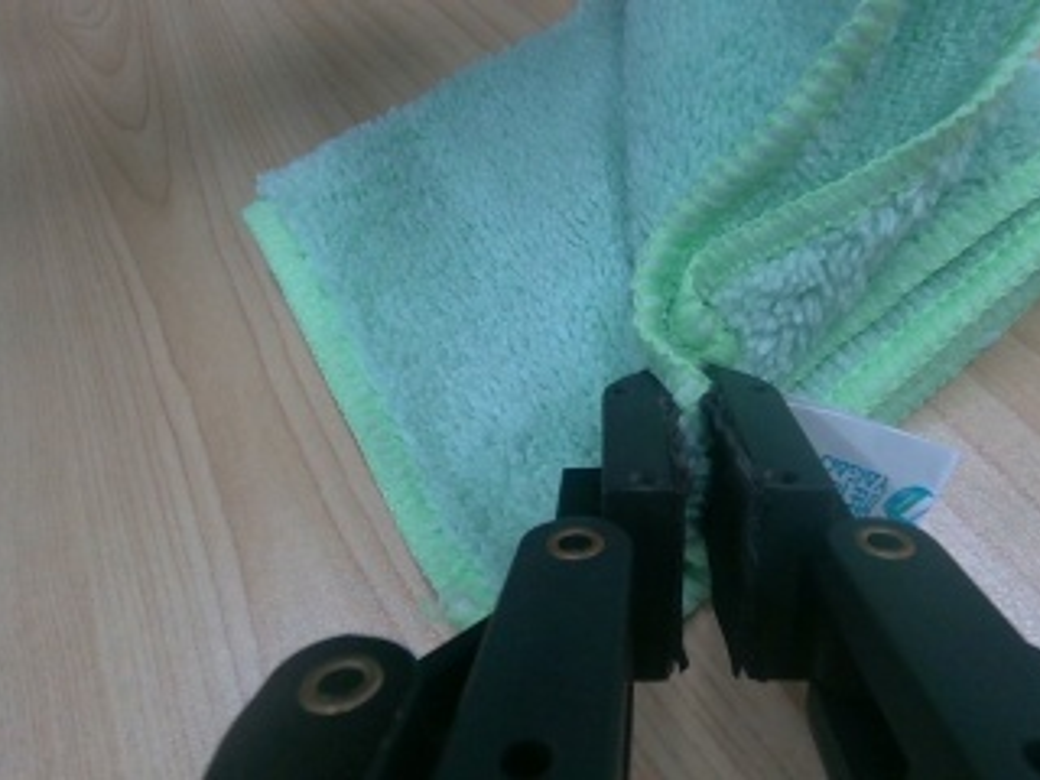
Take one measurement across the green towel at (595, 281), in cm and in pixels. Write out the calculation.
True size ≈ 12.3 cm
Edge pixels: (341, 409), (1036, 61)
Size in pixels = sqrt((1036 - 341)^2 + (409 - 61)^2) = 777 px
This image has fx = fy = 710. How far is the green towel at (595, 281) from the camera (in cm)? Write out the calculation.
Distance = focal length * true size / size in pixels = 710 * 12.3 / 777 = 11.2 cm
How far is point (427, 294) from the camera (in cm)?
13.4
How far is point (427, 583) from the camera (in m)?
0.102
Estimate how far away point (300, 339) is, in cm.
15.0
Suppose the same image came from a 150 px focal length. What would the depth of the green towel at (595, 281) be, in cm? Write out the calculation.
Distance = focal length * true size / size in pixels = 150 * 12.3 / 777 = 2.4 cm
